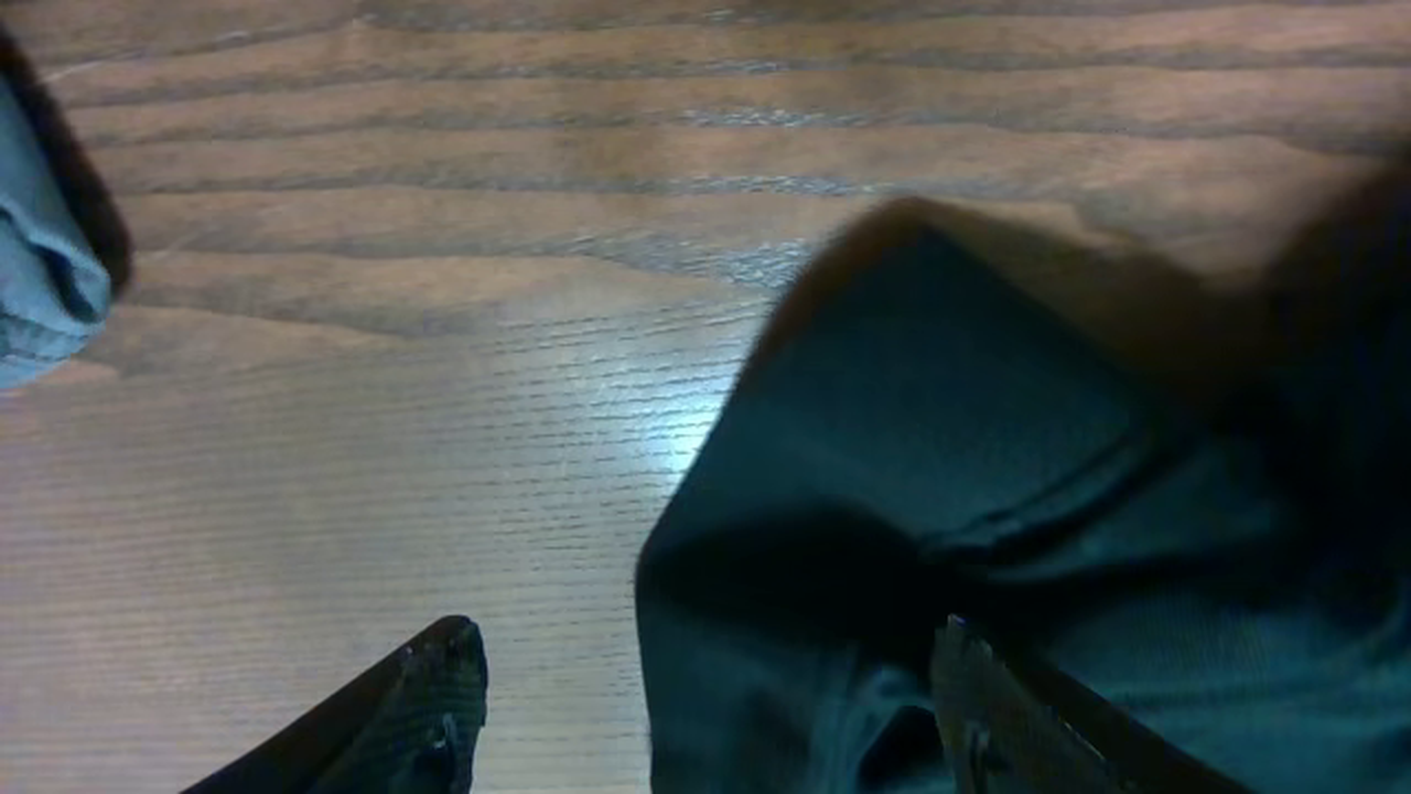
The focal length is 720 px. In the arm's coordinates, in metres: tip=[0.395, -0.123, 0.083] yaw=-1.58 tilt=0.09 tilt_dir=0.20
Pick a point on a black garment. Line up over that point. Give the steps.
Black garment: pixel (942, 473)
Where the gripper would land: (715, 398)
Error right in the image ≈ 0.057 m
Error up in the image ≈ -0.015 m
Image right, in the arm's axes = (cos(yaw), sin(yaw)) = (cos(-1.58), sin(-1.58)) = (-0.009, -1.000)
Image up, in the arm's axes = (-sin(yaw), cos(yaw)) = (1.000, -0.009)
Move = error right × image right + error up × image up = 0.057 × (-0.009, -1.000) + (-0.015) × (1.000, -0.009) = (-0.016, -0.057) m
Goal = tip + move = (0.395, -0.123) + (-0.016, -0.057) = (0.379, -0.180) m
Distance to move = √((-0.016)² + (-0.057)²) = 0.059 m
Lined up to begin with (within 0.02 m)? 0.059 ≥ 0.02, so no
